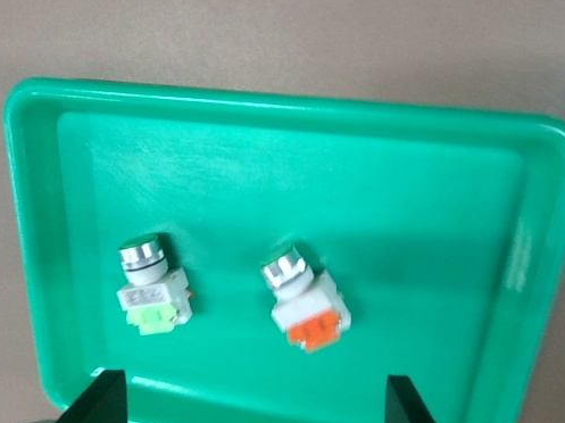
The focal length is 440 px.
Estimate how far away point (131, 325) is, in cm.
33.5
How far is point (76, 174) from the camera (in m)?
0.300
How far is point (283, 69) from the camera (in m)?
0.254
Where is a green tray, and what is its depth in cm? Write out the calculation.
Position in the image: (438, 214)
Endpoints: (25, 262), (551, 304)
Apparent span = sqrt((551 - 25)**2 + (304 - 262)**2) = 528 px
True span ~ 33.5 cm
Depth = focal length * true span / apparent span = 440 * 33.5 / 528 = 27.9 cm
